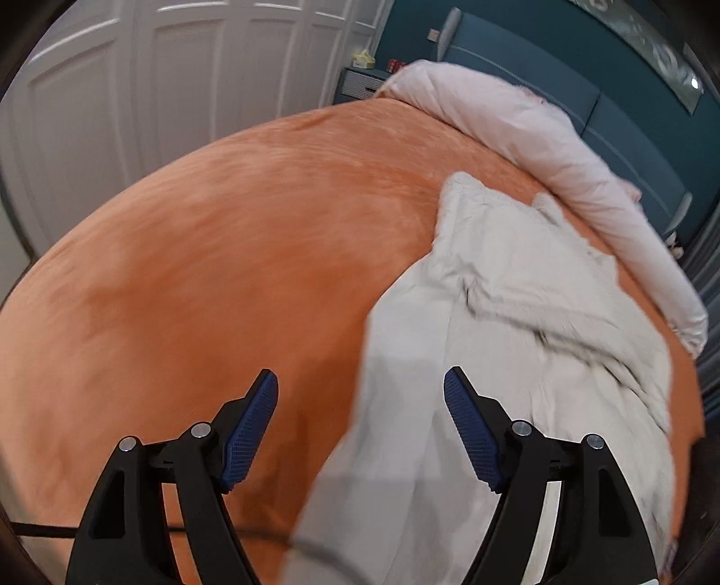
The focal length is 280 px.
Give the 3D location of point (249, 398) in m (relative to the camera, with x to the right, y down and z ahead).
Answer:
(-0.039, 0.033, 0.087)

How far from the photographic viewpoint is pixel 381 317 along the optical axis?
193mm

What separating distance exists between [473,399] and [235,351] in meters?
0.140

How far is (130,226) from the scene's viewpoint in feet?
0.606

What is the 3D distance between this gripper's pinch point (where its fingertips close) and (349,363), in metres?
0.052

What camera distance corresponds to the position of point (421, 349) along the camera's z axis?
0.588 ft

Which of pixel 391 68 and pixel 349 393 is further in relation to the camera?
pixel 391 68

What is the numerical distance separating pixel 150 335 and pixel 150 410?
51mm

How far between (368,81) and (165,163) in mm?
1184

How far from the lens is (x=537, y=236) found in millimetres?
264

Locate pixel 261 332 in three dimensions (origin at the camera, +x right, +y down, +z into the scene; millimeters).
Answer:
(-66, 19, 175)

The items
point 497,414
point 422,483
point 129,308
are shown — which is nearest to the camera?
point 497,414

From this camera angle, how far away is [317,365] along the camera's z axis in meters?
0.174

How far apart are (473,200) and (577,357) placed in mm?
207

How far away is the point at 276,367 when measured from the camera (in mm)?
165

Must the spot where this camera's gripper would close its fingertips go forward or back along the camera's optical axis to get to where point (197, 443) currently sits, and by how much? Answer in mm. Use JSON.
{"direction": "back", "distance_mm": 69}

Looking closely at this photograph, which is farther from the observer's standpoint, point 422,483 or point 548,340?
point 548,340

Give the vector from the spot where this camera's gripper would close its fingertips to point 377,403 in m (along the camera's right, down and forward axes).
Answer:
(0.009, 0.019, 0.010)

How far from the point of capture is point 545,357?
0.204m

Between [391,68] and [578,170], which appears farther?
[391,68]

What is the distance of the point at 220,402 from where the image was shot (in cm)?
14.0

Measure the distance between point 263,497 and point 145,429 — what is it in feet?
0.259

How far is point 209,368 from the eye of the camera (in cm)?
14.9

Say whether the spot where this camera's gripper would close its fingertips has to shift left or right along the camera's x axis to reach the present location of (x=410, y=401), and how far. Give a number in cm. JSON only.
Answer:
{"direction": "right", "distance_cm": 2.7}

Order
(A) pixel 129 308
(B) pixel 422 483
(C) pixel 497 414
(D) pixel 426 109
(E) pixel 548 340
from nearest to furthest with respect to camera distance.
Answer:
(C) pixel 497 414 → (B) pixel 422 483 → (A) pixel 129 308 → (E) pixel 548 340 → (D) pixel 426 109

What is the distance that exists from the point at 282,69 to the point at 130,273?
1237 millimetres

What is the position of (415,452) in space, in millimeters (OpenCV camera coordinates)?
(28, 77, 129)
